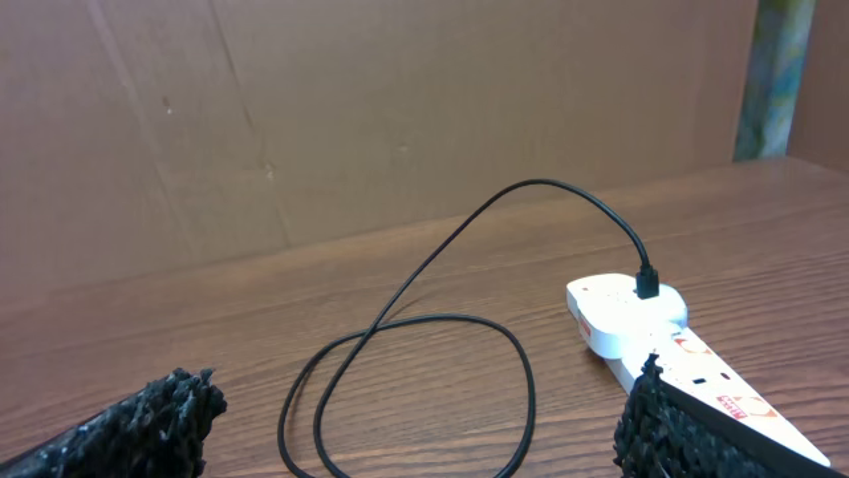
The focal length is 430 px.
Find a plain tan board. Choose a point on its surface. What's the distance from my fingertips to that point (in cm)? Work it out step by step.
Where the fingertips would meet: at (419, 395), depth ≈ 9.5 cm
Plain tan board: at (422, 101), depth ≈ 57.3 cm
Forward = object depth − fingertip depth = 57.3 − 9.5 = 47.8 cm
Right of the fingertips ≈ 0.3 cm
Down from the fingertips ≈ -21.5 cm
Total distance = √(forward² + right² + down²) = √(47.8² + 0.3² + (-21.5)²) = 52.4 cm
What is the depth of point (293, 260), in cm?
60.1
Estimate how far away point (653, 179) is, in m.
0.63
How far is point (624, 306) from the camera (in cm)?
30.4
